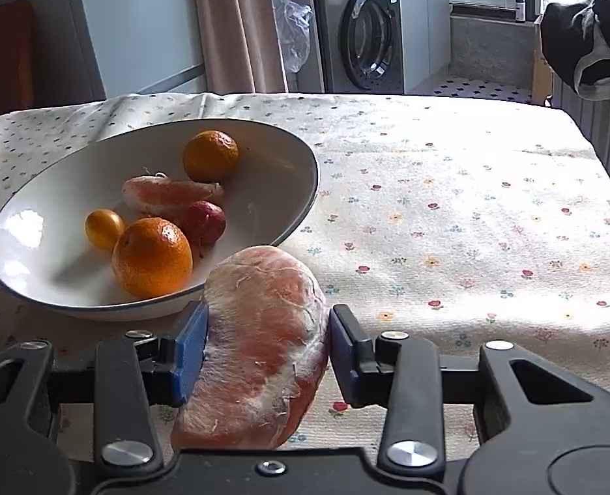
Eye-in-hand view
The range from the camera to the point at 132,152 is three hundred forty-two millimetres.
The nearer to the camera, of the point at 166,291 and the point at 369,361, is the point at 369,361.
How much farther the point at 420,231 is than the point at 231,352 from the camera: one hundred sixty-one millimetres.
The vector from the point at 166,291 to the point at 407,72 has a length of two thousand one hundred sixty-two millimetres.
The point at 420,231 and the point at 231,352 sit about one hundred eighty-four millimetres from each other.
Seen from the camera, the point at 407,72 lies at a depth of two thousand one hundred forty-five millimetres.
